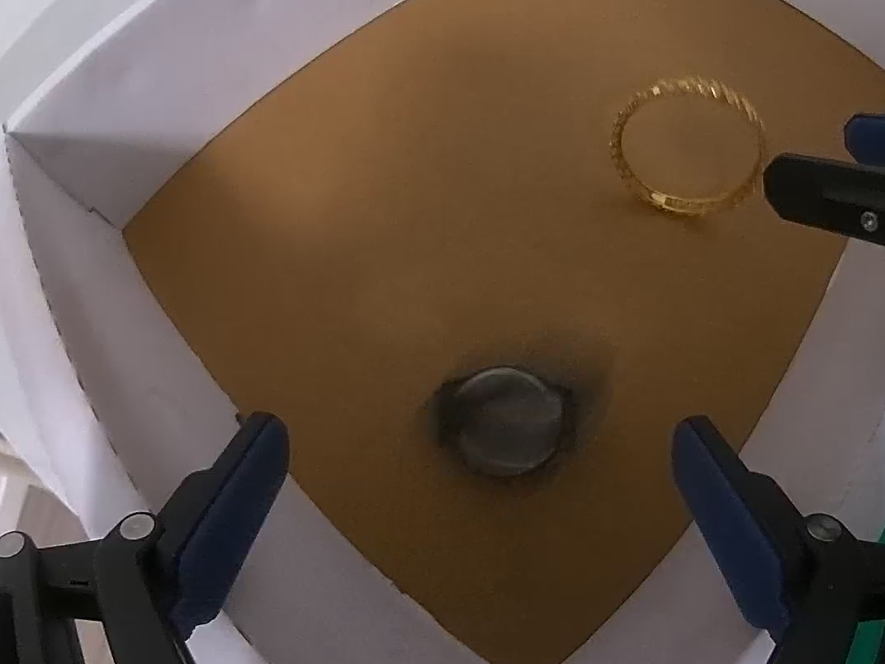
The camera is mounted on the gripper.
> What gripper opening do I need for the dark wristwatch located at (x=505, y=421)?
51 millimeters
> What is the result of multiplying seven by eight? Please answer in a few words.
The result is fifty-six.
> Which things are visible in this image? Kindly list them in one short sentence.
The image shows a gold-coloured bangle, a dark round object resembling a watch, a white-walled box with a brown base, and black and blue gripper fingers.
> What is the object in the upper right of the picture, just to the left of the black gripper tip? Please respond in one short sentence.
It is a gold-coloured bangle with a textured, twisted look.
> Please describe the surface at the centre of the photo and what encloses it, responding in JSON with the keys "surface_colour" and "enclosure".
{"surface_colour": "brown", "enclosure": "white walls"}
